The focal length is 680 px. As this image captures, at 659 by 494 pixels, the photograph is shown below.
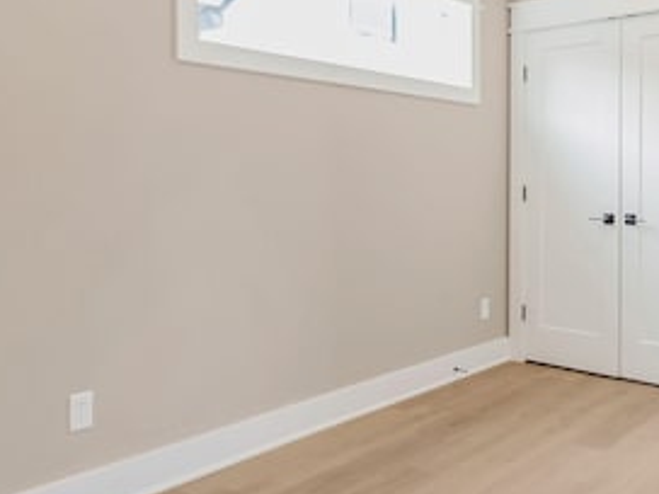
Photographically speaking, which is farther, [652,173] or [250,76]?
[652,173]

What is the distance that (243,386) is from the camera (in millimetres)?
3183

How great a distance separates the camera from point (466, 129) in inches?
167

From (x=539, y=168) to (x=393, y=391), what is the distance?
1.79 meters

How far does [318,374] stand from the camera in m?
3.48

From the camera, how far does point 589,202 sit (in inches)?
166

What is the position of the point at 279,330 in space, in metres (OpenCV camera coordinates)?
(-0.21, 0.38, 3.30)

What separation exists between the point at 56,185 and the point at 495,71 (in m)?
2.99

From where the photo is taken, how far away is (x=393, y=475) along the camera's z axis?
294 centimetres

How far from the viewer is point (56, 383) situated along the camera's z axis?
8.62 feet

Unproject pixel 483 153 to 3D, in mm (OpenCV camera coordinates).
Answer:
(1041, -630, 4398)

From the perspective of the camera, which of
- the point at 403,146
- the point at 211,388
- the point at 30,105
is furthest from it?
the point at 403,146

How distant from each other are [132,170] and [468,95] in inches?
91.7

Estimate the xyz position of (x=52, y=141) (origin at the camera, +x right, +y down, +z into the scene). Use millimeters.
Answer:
(-964, -388, 2539)

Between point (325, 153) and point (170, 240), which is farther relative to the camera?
point (325, 153)

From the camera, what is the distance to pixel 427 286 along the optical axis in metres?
4.06

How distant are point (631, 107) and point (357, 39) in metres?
1.76

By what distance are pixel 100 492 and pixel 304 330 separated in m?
1.09

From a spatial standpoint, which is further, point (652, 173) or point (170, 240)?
point (652, 173)

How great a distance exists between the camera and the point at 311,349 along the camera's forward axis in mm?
3442

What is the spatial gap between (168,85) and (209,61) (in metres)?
0.22

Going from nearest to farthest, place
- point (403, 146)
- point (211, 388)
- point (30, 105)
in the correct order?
point (30, 105) < point (211, 388) < point (403, 146)

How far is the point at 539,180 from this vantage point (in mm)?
4453
